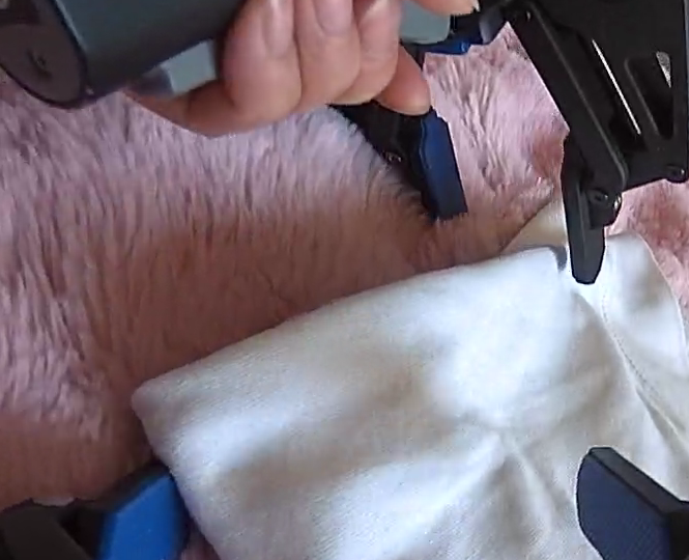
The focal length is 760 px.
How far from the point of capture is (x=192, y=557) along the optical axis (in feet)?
0.454

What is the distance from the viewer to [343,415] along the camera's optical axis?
0.169 metres

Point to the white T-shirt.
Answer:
(451, 445)

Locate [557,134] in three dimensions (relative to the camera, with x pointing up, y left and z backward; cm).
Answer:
(7.7, -11.2, -39.1)

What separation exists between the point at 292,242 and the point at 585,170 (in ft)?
0.325

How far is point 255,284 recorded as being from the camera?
188 mm

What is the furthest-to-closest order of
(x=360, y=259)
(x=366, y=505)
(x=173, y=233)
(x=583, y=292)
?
(x=583, y=292), (x=360, y=259), (x=173, y=233), (x=366, y=505)

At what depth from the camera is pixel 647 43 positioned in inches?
7.35

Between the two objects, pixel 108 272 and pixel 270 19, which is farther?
pixel 108 272

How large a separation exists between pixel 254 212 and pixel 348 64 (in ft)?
0.216

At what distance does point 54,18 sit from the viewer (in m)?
0.097

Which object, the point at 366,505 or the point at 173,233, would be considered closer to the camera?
the point at 366,505

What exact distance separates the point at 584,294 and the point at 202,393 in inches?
6.44

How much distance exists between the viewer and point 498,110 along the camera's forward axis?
35.0 cm

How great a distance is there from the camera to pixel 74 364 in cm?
14.2

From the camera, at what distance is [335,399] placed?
6.71 inches

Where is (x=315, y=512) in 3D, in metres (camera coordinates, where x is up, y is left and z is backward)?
(-0.046, 0.006, -0.150)

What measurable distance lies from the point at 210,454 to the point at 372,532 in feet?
0.124
